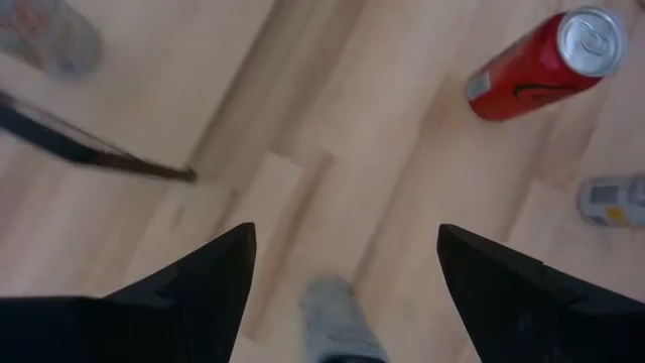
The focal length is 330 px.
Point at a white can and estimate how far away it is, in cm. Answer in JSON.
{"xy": [50, 36], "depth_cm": 22.9}
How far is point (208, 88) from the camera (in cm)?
28.8
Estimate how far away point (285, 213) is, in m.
0.331
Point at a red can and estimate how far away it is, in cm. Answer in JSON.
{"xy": [558, 61], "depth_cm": 24.2}
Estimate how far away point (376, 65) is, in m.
0.352
